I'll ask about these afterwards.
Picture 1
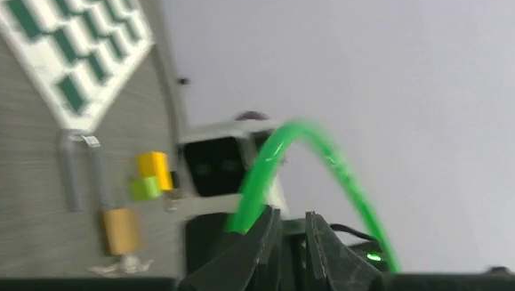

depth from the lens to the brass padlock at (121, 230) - 0.402 m
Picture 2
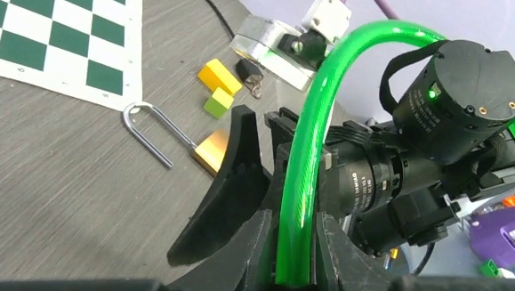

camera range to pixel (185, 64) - 0.525 m
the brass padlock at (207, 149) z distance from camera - 0.451 m
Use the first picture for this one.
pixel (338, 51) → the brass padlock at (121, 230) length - 0.547 m
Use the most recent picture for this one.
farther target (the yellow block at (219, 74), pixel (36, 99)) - The yellow block at (219, 74)
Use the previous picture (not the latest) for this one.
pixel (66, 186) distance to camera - 0.359 m
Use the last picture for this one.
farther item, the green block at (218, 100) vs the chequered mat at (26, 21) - The green block
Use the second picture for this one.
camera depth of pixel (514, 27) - 0.610 m
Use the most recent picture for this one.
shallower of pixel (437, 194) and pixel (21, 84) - Pixel (21, 84)
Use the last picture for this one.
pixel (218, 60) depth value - 0.576 m
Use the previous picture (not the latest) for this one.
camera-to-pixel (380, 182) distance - 0.747 m
